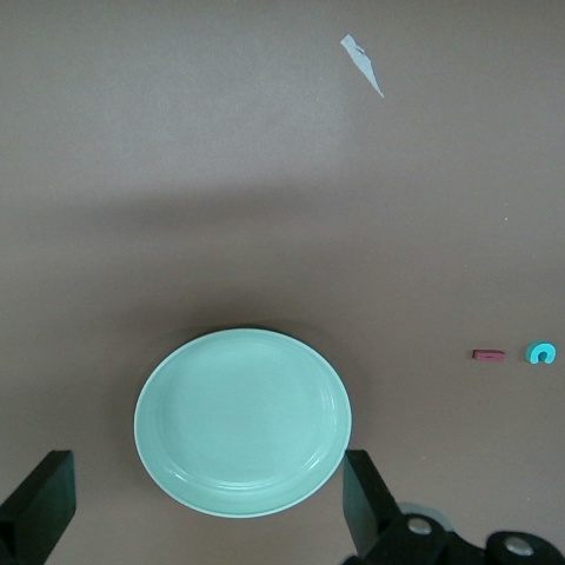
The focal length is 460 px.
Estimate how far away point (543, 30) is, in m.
0.355
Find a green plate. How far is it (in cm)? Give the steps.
Location: (241, 423)
Endpoints: (134, 423), (350, 423)
Span in the image = 350 − 134 = 216 px
Physical span ≈ 19.6 cm
Distance = focal length × physical span / span in the image = 460 × 19.6 / 216 = 41.7 cm
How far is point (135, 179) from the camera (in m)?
0.372
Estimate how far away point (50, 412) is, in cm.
42.6
